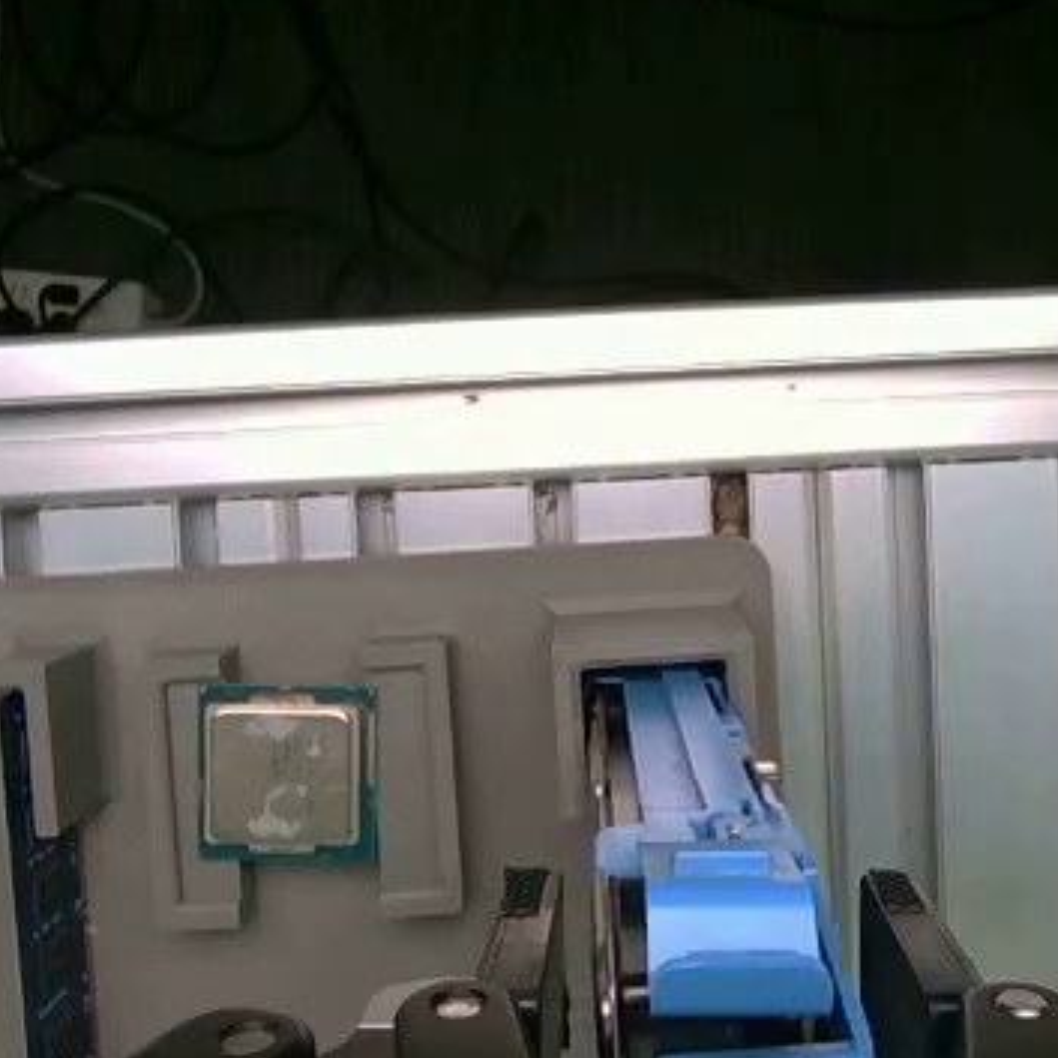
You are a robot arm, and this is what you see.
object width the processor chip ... 1.4 inches
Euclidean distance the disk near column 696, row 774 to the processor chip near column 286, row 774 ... 4.8 inches
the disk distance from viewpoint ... 6.3 inches
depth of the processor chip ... 9.7 inches
